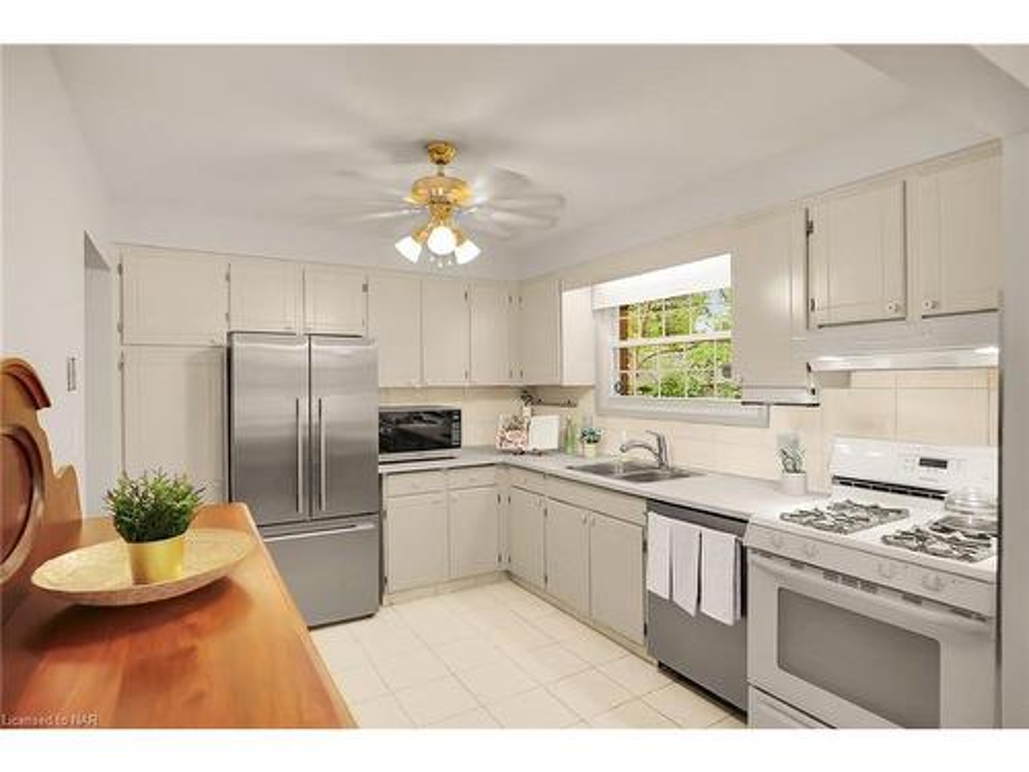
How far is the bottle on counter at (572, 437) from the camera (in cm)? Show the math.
Opposite edges: (571, 416), (571, 454)
Actual span ≈ 27.5 cm
Apparent span = 454 − 416 = 38 px
Focal length ≈ 580 px
Depth = focal length × actual span / apparent span = 580 × 27.5 / 38 = 419.7 cm
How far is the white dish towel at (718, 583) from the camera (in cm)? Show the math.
Opposite edges: (721, 531), (720, 623)
Actual span ≈ 37.2 cm
Apparent span = √((721 − 720)² + (623 − 531)²) = 92 px
Depth = focal length × actual span / apparent span = 580 × 37.2 / 92 = 234.5 cm
